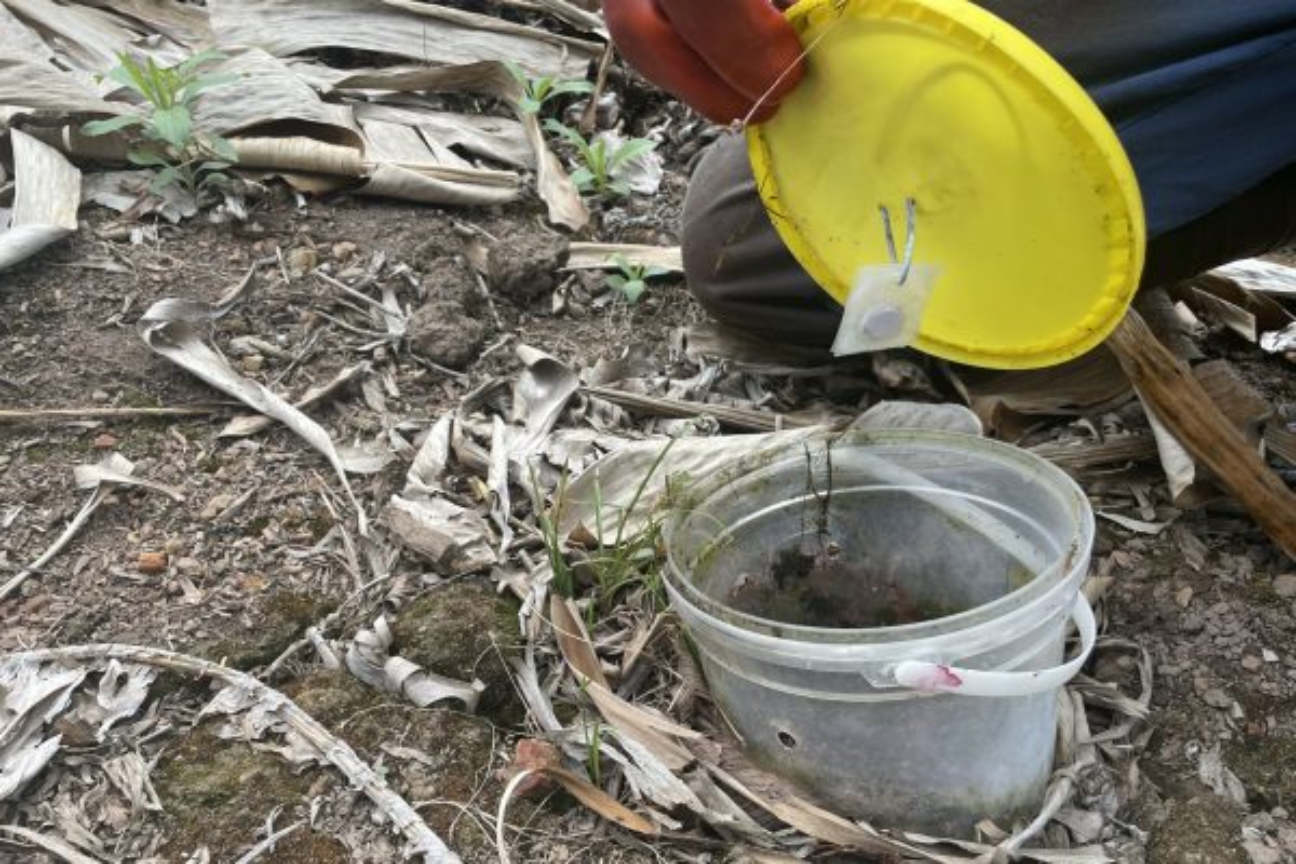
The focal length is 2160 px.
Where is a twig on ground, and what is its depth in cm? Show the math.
Location: (700, 411)
Edges: (582, 392), (817, 424)
Size in pixels = sqrt((817 - 582)^2 + (424 - 392)^2) = 237 px
True size ≈ 13.3 cm
Distance from the camera = focal length * true size / size in pixels = 2160 * 13.3 / 237 = 121.2 cm
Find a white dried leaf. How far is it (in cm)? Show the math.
Location: (217, 372)
Edges: (158, 301), (368, 525)
Size in pixels = sqrt((368 - 158)^2 + (525 - 301)^2) = 307 px
True size ≈ 17.1 cm
Distance from the camera = focal length * true size / size in pixels = 2160 * 17.1 / 307 = 120.3 cm
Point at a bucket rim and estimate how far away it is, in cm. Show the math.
Location: (897, 633)
Edges: (664, 573), (1091, 530)
Size in pixels = sqrt((1091 - 664)^2 + (573 - 530)^2) = 429 px
True size ≈ 18.6 cm
Distance from the camera = focal length * true size / size in pixels = 2160 * 18.6 / 429 = 93.7 cm
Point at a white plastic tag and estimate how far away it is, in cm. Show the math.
Location: (884, 307)
Edges: (834, 355), (934, 264)
Size in pixels = sqrt((934 - 834)^2 + (355 - 264)^2) = 135 px
True size ≈ 6.1 cm
Distance from the camera = focal length * true size / size in pixels = 2160 * 6.1 / 135 = 97.6 cm
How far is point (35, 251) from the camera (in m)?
1.249
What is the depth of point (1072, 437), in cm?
120.3
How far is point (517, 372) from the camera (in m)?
1.243
